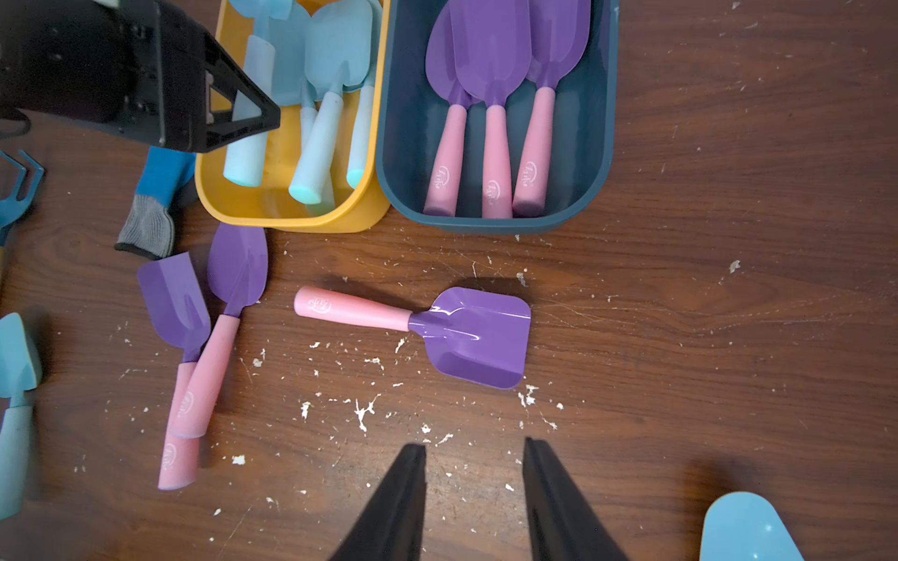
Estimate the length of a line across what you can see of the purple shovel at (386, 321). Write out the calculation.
Physical span: about 20.3 cm
Endpoints: (294, 306), (526, 346)
Span in pixels = sqrt((526 - 294)^2 + (346 - 306)^2) = 235 px
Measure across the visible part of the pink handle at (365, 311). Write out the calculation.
Physical span: about 10.2 cm
Endpoints: (294, 299), (408, 319)
Span in pixels = sqrt((408 - 294)^2 + (319 - 299)^2) = 116 px
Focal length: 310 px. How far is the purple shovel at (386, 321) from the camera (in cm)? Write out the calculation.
Distance = focal length * physical span / span in pixels = 310 * 20.3 / 235 = 26.8 cm
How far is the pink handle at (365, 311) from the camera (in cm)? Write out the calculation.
Distance = focal length * physical span / span in pixels = 310 * 10.2 / 116 = 27.3 cm
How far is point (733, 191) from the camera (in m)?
0.249
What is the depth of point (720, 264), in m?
0.245
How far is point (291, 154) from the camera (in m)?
0.330
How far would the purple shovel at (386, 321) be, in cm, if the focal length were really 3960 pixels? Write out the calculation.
Distance = focal length * physical span / span in pixels = 3960 * 20.3 / 235 = 342.1 cm
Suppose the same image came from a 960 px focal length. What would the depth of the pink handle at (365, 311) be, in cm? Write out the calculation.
Distance = focal length * physical span / span in pixels = 960 * 10.2 / 116 = 84.4 cm
